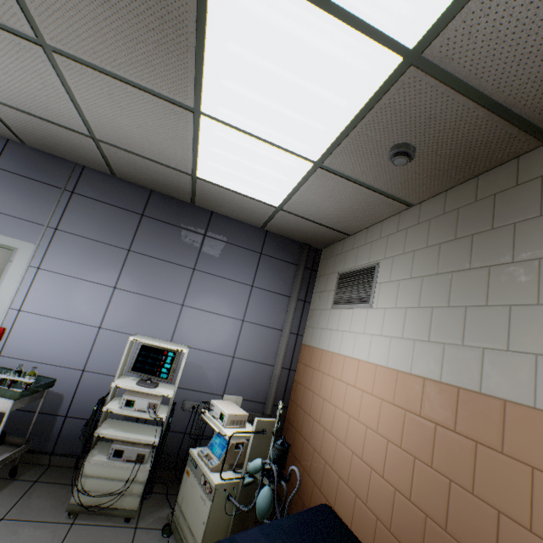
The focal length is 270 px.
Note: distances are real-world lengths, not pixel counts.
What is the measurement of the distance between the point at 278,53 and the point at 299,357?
3.36m

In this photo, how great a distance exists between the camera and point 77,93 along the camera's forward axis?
2131 millimetres

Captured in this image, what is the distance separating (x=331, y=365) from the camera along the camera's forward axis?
300 cm

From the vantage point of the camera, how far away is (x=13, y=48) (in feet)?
6.08

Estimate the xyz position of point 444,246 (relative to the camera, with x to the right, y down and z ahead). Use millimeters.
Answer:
(1295, -188, 2037)

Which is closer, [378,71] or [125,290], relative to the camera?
[378,71]

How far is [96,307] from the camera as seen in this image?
3.20 meters

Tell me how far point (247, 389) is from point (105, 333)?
1.87m

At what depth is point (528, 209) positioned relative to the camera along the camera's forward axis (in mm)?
1560

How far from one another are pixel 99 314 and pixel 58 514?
181 cm

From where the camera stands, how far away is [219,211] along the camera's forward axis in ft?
12.2

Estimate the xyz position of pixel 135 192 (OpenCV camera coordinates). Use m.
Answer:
(-1.76, -1.02, 3.51)

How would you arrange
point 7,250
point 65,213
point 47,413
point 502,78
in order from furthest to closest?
point 7,250, point 65,213, point 47,413, point 502,78

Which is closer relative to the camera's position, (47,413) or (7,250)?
(47,413)

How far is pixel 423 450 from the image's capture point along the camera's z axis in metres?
1.71

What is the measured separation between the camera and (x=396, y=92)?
4.85 ft

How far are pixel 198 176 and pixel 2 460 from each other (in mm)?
3091

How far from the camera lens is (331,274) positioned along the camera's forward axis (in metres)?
3.65

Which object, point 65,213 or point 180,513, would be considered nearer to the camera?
point 180,513

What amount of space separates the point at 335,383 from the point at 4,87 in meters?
4.01

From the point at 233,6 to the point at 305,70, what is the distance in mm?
445

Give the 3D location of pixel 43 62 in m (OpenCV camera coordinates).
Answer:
(-1.60, -1.47, 1.90)

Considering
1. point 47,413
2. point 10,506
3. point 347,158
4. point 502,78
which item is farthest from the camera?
point 47,413
